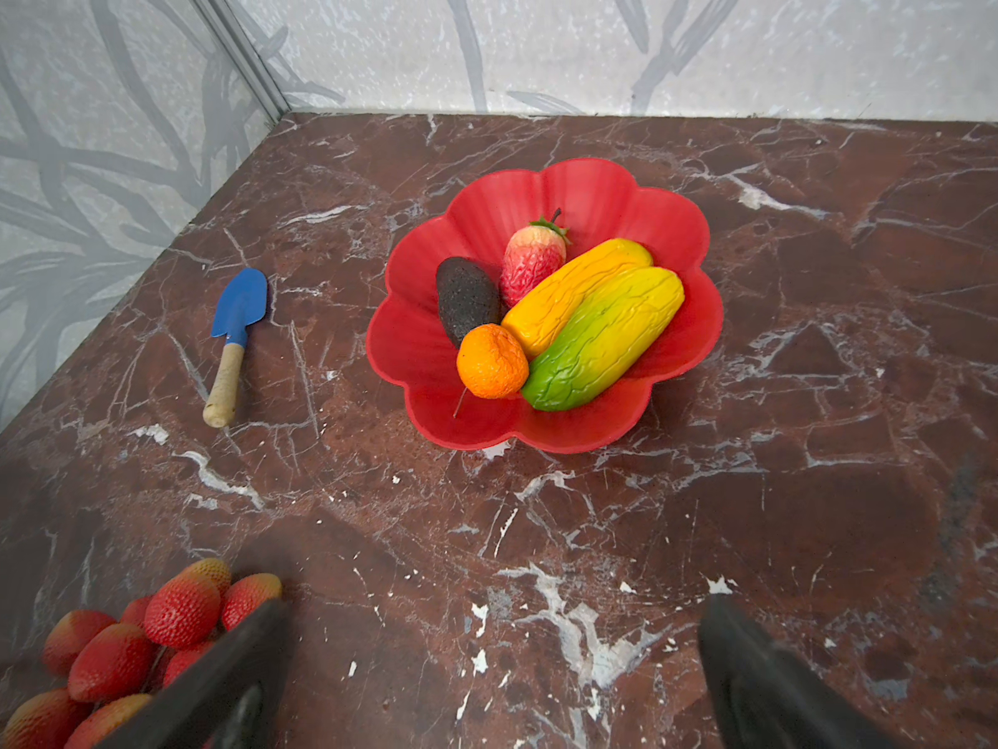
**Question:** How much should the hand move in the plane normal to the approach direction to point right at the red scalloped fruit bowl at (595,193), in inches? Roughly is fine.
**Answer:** right: 4 in, up: 2 in

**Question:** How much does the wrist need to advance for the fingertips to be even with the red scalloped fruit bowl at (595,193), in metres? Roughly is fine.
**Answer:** 0.32 m

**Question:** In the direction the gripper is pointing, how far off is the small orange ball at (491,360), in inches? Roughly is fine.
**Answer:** 7 in

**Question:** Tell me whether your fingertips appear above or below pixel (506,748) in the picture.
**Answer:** above

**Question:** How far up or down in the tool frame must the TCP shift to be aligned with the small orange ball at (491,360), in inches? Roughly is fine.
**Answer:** down: 1 in

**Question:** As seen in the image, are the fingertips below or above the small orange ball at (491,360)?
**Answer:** below

